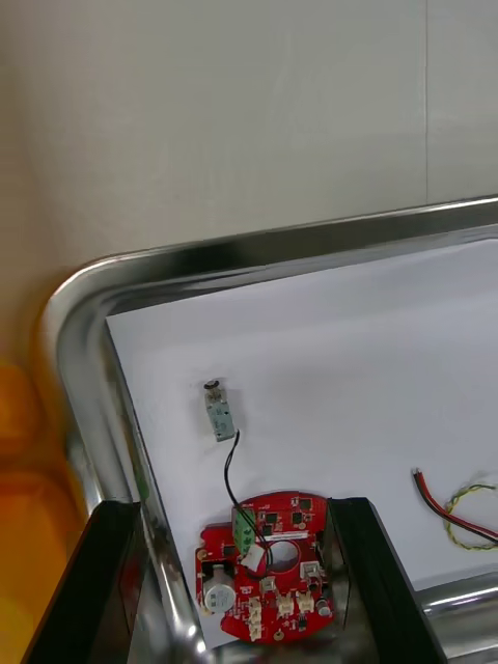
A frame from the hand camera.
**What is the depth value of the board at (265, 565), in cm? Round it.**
It's about 22 cm away.

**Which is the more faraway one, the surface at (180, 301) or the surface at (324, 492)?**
It's the surface at (324, 492).

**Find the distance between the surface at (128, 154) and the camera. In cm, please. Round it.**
Approximately 16 cm.

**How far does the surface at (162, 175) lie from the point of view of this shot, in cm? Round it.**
Maybe 16 cm.

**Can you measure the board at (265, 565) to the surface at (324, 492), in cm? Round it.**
Best guess: 5 cm.

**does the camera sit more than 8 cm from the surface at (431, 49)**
yes

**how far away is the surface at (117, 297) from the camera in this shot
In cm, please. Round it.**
Maybe 16 cm.

